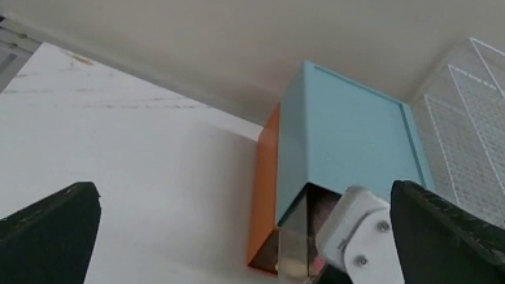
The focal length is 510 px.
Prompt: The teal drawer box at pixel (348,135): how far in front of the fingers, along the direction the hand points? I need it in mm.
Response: 276

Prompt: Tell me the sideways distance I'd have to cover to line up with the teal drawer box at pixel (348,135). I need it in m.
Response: right: 0.104

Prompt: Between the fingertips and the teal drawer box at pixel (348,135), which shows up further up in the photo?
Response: the teal drawer box at pixel (348,135)

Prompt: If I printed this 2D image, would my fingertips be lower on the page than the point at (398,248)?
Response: no

